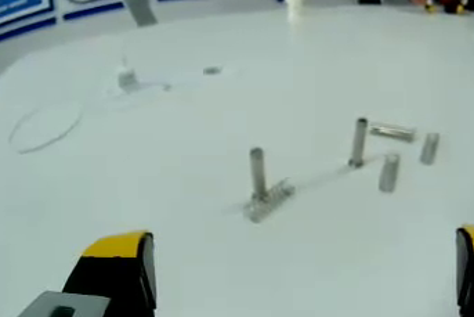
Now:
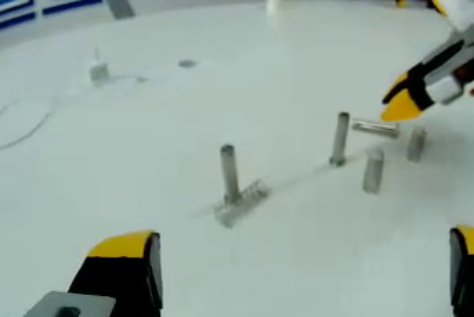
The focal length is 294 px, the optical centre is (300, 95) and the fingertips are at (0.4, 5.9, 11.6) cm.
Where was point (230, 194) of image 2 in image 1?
[257, 193]
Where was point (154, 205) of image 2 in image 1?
[183, 204]
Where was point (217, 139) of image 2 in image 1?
[245, 142]
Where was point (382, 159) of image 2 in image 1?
[397, 161]
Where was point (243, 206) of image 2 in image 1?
[270, 204]
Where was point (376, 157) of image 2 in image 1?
[392, 159]
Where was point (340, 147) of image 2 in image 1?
[359, 150]
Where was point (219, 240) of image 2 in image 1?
[245, 236]
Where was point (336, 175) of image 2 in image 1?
[355, 175]
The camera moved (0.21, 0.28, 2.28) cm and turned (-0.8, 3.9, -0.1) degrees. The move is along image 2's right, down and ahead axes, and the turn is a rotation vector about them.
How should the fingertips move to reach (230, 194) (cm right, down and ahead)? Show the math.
Match in image 1: (257, 193)
Lens distortion: small
Corrected for the turn = (257, 193) rotated by (0.8, -3.9, 0.1) degrees = (236, 190)
Parallax in x = 236 − 230 = 6 px, too small to triangulate
Depth ≈ 23.2 cm
Right of the camera ≈ -5.9 cm
Down from the camera ≈ 8.3 cm
Offset = (right, down, depth) − fingertips = (-5.9, 8.3, 23.2) − (0.4, 5.9, 11.6) = (-6.3, 2.4, 11.6) cm
Is that point where the fingertips would close? no
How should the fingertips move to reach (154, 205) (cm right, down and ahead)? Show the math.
Match in image 1: (183, 204)
Lens distortion: too large to triangulate
Depth ≈ 22.8 cm
Right of the camera ≈ -13.2 cm
Down from the camera ≈ 9.9 cm
Offset = (right, down, depth) − fingertips = (-13.2, 9.9, 22.8) − (0.4, 5.9, 11.6) = (-13.6, 4.0, 11.2) cm
Is that point where the fingertips would close? no
